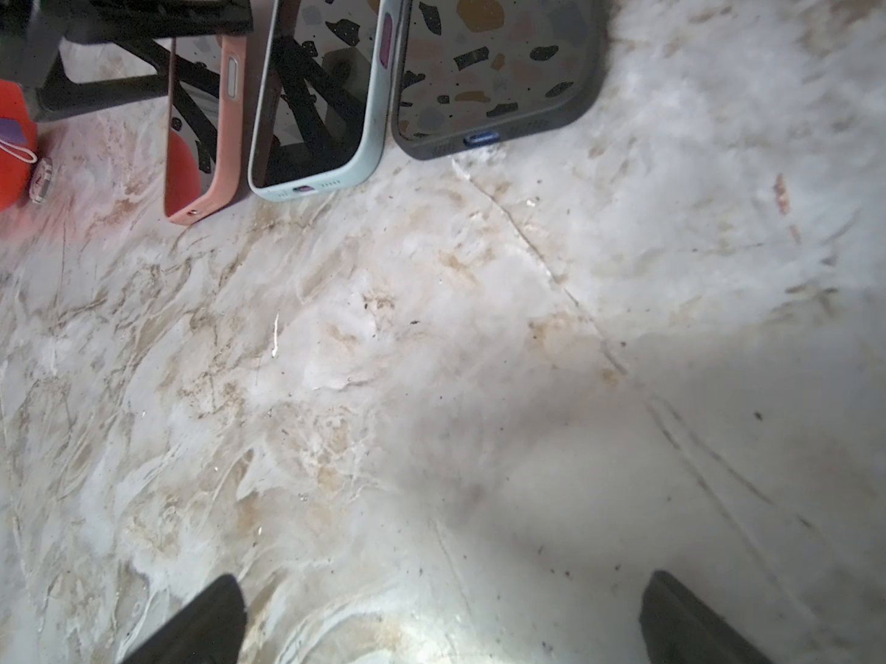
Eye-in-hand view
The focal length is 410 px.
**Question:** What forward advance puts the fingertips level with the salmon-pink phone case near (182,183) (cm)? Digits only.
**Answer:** 17.3

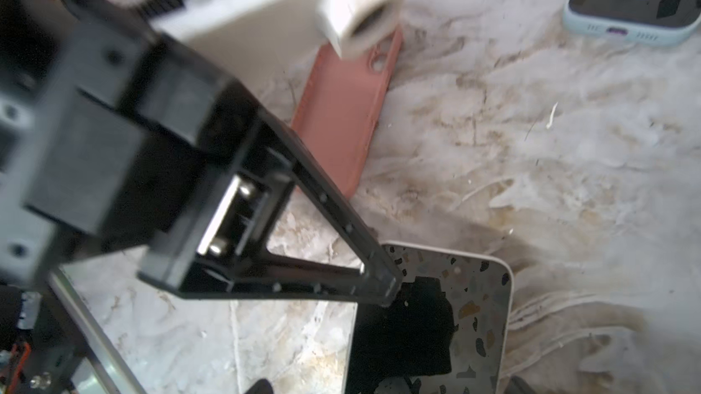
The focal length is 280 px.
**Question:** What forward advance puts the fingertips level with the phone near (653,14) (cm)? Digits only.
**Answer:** 14.1

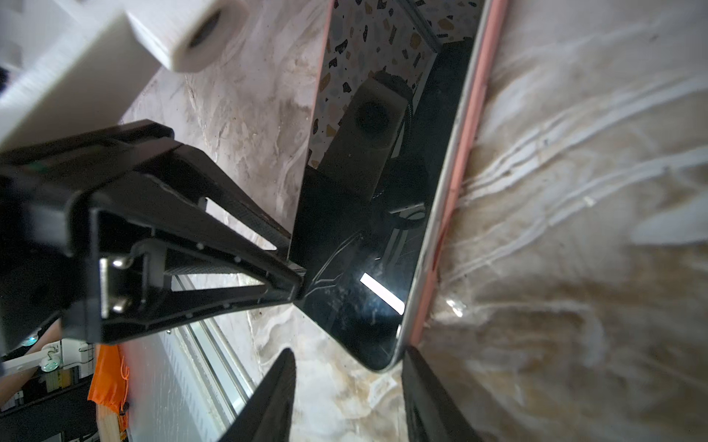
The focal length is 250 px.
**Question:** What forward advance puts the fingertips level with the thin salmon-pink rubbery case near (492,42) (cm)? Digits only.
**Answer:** 3.1

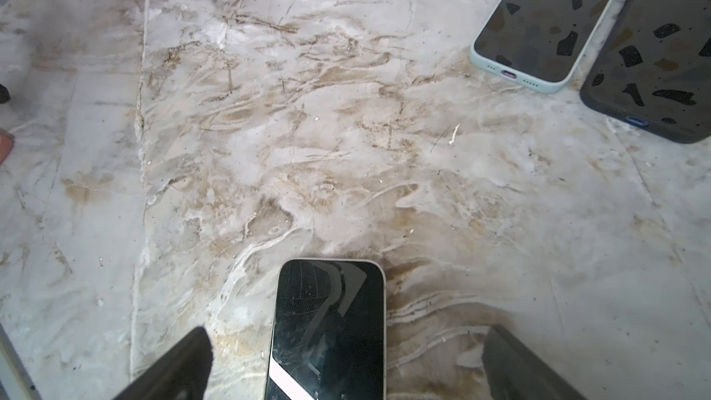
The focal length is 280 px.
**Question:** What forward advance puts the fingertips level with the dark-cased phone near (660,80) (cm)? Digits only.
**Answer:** 13.3

